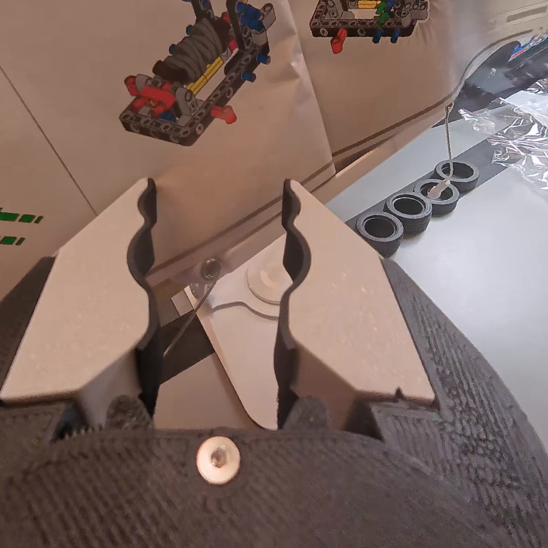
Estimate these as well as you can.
(1) Estimate the distance between the camera and pixel (61,428). (in inches)
Solution: 2.3 in
(2) How far is the white table at (509,320) from where the picture was taken? (in inches)
Solution: 12.9 in
(3) How far is pixel (275,315) from where the picture was taken? (in inches)
Solution: 12.7 in
